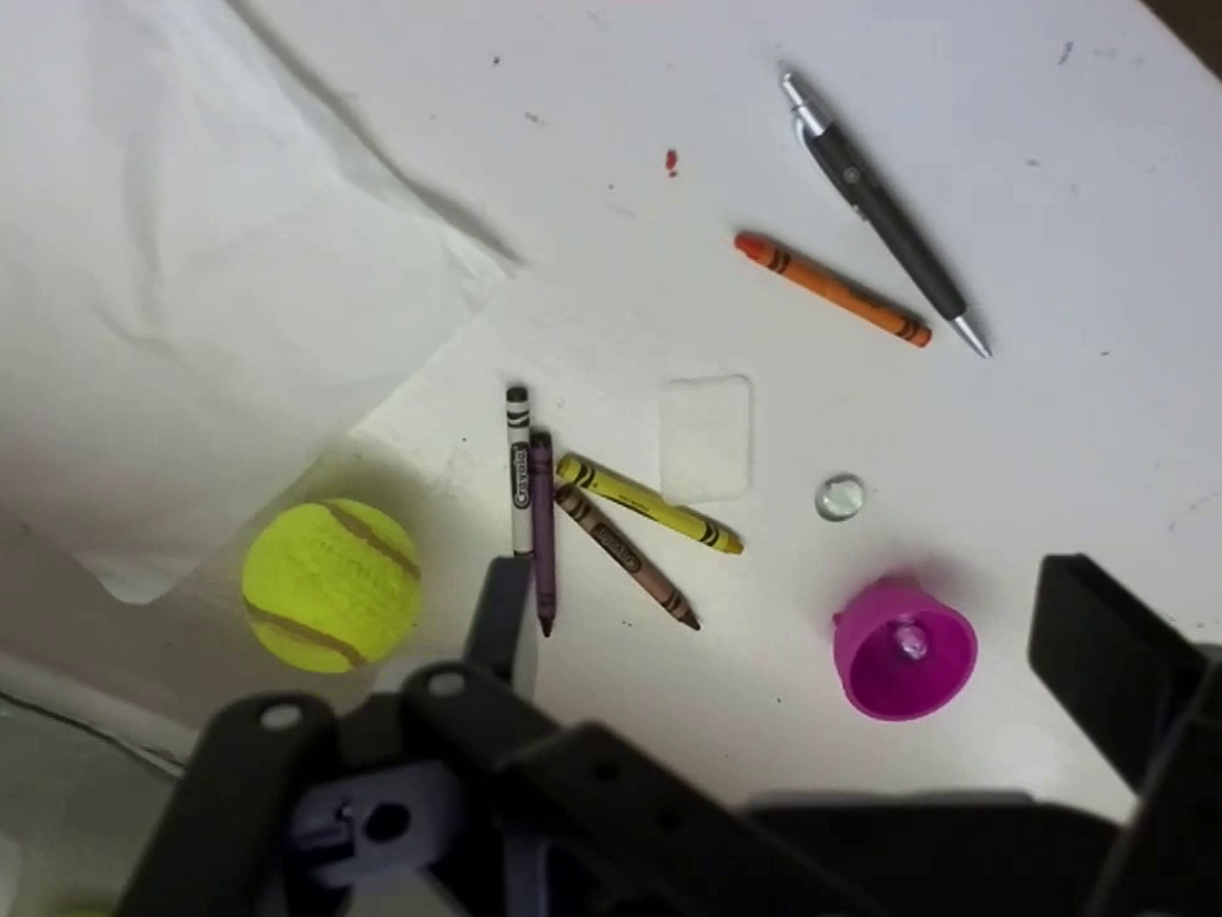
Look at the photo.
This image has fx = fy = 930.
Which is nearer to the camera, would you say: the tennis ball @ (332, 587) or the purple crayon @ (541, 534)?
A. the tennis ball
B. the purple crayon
A
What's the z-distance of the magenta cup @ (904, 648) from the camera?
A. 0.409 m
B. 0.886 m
A
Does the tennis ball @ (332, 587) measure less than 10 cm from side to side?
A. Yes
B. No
A
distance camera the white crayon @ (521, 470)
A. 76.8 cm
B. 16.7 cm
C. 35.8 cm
C
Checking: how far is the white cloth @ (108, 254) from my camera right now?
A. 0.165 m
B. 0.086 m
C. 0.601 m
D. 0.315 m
D
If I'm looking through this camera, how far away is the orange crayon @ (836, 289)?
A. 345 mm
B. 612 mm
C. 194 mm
A
